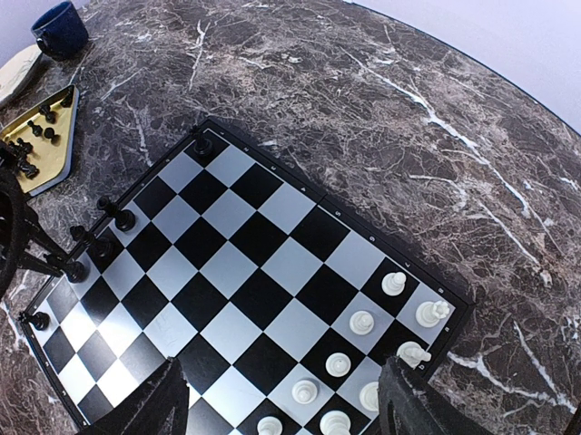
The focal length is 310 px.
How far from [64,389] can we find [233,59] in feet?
1.275

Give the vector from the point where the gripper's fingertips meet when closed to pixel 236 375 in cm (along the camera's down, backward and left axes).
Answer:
(5.2, -9.3, 3.1)

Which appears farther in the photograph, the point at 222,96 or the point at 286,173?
the point at 222,96

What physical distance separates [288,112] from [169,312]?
212 millimetres

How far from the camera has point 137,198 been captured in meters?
0.251

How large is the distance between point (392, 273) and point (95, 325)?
9.07 inches

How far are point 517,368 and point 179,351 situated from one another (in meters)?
0.260

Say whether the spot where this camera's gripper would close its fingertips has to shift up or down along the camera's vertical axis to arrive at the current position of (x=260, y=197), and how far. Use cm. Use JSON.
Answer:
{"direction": "up", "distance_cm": 6.8}

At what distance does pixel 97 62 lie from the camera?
15.43 inches

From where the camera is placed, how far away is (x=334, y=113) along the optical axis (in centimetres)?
29.0

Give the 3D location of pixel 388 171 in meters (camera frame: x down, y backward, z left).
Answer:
(-0.040, -0.258, -0.092)

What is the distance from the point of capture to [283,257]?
0.219 meters

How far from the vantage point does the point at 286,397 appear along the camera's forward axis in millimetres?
178

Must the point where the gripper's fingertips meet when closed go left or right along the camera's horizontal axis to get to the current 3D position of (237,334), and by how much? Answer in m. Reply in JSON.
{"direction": "left", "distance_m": 0.031}

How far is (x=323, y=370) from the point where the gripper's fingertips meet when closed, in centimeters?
10.5

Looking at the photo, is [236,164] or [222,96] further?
[222,96]

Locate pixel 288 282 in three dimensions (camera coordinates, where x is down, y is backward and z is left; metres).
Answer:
(0.044, -0.211, -0.004)

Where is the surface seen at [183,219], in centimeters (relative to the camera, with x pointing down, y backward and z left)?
(0.1, -23.8, 7.8)

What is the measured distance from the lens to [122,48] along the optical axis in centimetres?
39.6

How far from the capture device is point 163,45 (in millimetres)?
379

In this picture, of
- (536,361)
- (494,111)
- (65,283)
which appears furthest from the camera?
(494,111)

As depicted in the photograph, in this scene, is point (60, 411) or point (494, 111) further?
point (494, 111)

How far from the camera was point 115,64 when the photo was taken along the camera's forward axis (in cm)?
37.8

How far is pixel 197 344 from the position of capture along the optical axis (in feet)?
0.647

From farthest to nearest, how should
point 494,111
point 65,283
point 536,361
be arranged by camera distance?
point 494,111 → point 65,283 → point 536,361

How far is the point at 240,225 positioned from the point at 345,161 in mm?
108

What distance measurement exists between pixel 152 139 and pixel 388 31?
32.7cm
